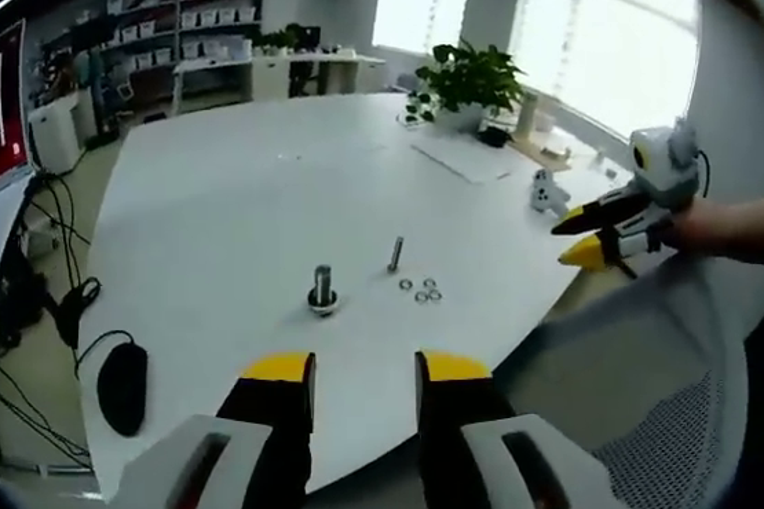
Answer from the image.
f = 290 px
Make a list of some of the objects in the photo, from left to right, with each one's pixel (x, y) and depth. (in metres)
- white storage box: [187, 18]; 3.175 m
- white storage box: [190, 50]; 3.552 m
- white storage box: [208, 17]; 3.344 m
- white storage box: [225, 15]; 3.469 m
- white cabinet: [269, 79]; 2.557 m
- white cabinet: [370, 76]; 3.138 m
- green potted plant: [463, 84]; 0.891 m

